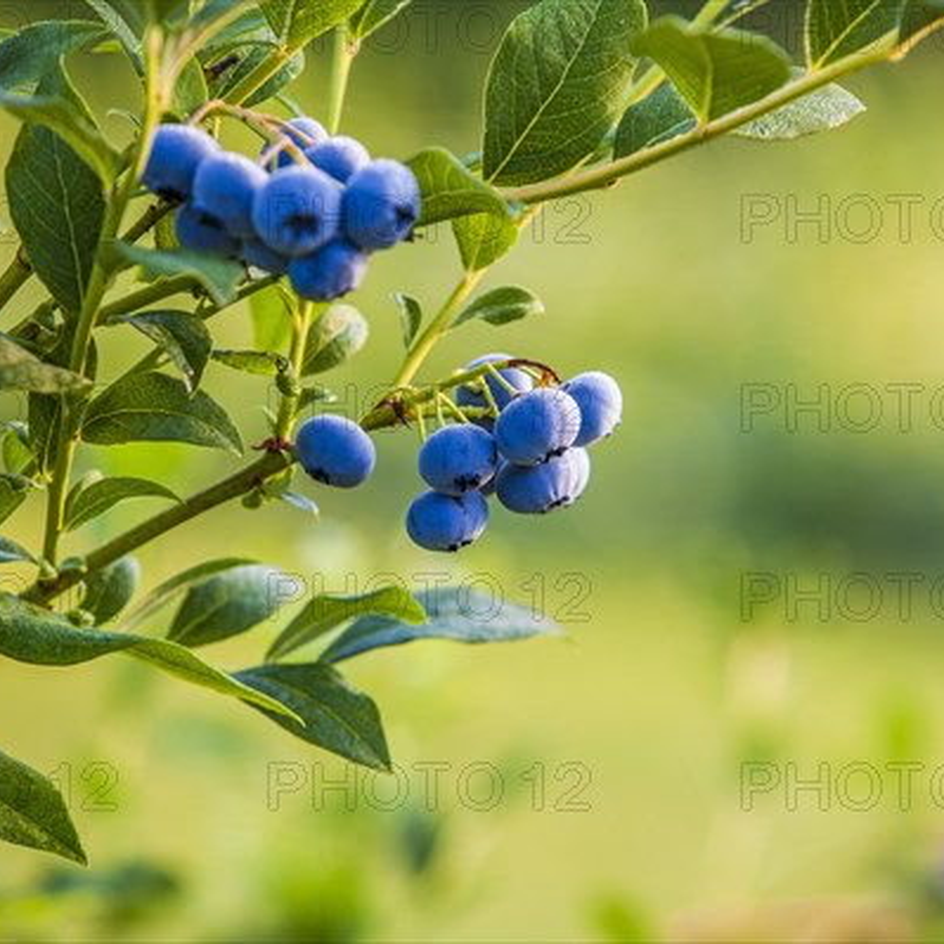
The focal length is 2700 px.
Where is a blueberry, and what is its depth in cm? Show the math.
Position in the image: (542, 483)
Edges: (498, 495), (590, 469)
Apparent size = sqrt((590 - 498)**2 + (495 - 469)**2) = 96 px
Actual size ~ 1.6 cm
Depth = focal length * actual size / apparent size = 2700 * 1.6 / 96 = 45.0 cm
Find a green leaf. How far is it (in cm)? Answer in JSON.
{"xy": [91, 644], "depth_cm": 40.5}
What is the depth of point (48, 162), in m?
0.41
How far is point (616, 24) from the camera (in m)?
0.43
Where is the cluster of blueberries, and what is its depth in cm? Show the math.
Position in the image: (483, 453)
Edges: (308, 474), (621, 419)
Apparent size = sqrt((621 - 308)**2 + (474 - 419)**2) = 318 px
Actual size ~ 5.2 cm
Depth = focal length * actual size / apparent size = 2700 * 5.2 / 318 = 44.2 cm
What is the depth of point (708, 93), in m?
0.41
